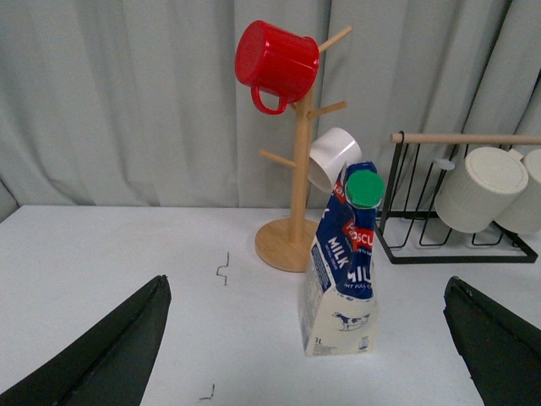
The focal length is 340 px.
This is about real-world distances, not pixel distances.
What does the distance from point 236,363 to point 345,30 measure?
0.40m

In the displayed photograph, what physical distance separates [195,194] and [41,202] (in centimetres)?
29.0

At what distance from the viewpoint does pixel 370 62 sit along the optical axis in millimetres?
460

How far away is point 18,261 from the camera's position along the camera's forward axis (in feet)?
1.61

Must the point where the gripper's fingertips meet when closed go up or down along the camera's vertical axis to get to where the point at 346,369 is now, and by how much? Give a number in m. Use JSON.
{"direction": "down", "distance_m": 0.150}

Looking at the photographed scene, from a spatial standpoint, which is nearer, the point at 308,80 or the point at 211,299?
the point at 308,80

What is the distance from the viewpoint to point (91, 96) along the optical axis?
19.09 inches

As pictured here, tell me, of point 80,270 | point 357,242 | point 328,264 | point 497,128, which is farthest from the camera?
point 497,128

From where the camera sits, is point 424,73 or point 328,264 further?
point 424,73

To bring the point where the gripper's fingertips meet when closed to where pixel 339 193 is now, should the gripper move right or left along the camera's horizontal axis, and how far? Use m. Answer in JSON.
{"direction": "right", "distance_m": 0.058}

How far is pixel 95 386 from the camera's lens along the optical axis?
0.07 m

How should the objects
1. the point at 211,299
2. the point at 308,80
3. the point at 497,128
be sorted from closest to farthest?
the point at 308,80
the point at 211,299
the point at 497,128

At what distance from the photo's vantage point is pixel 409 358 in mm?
371

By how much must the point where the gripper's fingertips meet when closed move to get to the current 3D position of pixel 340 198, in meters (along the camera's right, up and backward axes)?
(0.058, 0.031, -0.225)

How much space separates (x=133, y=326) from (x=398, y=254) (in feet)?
1.64

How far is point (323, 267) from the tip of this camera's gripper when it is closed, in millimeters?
245

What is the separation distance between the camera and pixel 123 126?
1.729 ft

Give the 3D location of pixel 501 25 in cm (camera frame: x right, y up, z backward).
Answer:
(31.7, 25.0, -45.9)

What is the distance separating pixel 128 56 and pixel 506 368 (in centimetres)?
52.8

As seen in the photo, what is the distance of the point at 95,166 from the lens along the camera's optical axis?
0.56 m

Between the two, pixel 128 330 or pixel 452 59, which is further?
pixel 452 59

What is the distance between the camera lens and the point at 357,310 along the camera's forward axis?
322 mm

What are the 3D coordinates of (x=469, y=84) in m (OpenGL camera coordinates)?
(0.296, 0.185, -0.498)

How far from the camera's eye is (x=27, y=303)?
0.43 metres

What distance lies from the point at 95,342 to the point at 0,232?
2.078ft

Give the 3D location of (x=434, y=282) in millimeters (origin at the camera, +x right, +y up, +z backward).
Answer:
(231, -105, -474)

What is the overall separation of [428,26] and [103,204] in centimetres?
60.1
